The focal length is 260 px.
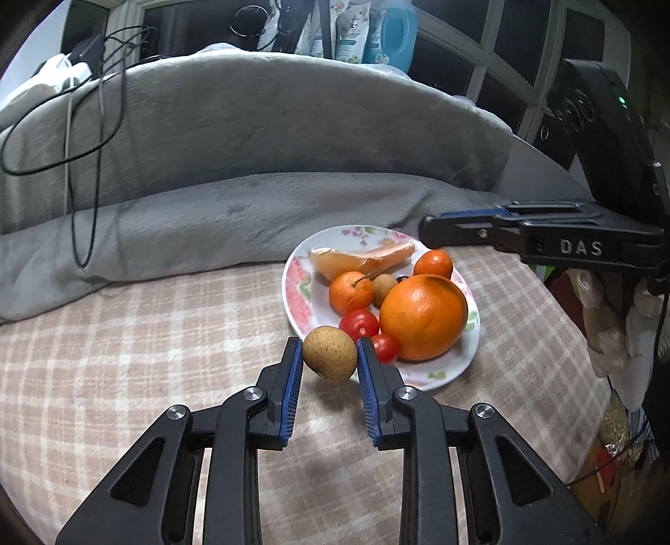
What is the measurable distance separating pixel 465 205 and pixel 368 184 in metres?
0.167

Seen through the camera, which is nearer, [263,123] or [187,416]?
[187,416]

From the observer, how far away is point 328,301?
0.223m

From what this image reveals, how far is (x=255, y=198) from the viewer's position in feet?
0.739

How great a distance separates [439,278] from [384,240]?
10.1 cm

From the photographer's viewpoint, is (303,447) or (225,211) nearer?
(303,447)

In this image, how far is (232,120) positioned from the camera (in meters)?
0.191

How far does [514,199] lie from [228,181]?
550mm

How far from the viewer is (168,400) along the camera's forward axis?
144 millimetres

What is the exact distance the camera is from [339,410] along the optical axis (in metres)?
0.168

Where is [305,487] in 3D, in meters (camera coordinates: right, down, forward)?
(-0.016, 0.134, 0.125)

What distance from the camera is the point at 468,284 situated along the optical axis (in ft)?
0.961

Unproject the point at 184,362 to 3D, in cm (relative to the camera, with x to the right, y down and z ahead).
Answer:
(-11.2, 6.4, 16.8)

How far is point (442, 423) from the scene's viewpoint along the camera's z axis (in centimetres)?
6.2

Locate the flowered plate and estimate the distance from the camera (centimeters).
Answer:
(295, 294), 19.9 centimeters

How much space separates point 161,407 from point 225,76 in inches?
10.59

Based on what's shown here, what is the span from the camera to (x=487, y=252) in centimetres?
35.7

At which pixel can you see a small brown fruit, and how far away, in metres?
(330, 353), 0.109 metres

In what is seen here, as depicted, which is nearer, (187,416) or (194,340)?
(187,416)
